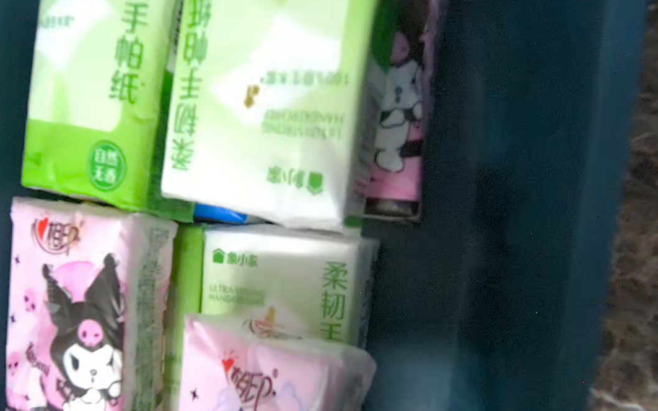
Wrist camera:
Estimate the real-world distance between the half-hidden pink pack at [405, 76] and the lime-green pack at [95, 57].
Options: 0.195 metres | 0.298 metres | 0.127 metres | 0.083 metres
0.083 metres
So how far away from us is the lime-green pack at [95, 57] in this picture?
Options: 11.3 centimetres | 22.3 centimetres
11.3 centimetres
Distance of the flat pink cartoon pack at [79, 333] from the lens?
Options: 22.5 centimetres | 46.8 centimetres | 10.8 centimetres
10.8 centimetres
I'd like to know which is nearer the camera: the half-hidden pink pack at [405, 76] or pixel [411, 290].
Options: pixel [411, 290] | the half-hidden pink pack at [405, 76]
the half-hidden pink pack at [405, 76]
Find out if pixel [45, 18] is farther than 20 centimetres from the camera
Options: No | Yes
No
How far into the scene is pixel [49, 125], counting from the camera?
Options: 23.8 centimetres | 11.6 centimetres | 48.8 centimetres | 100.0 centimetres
11.6 centimetres
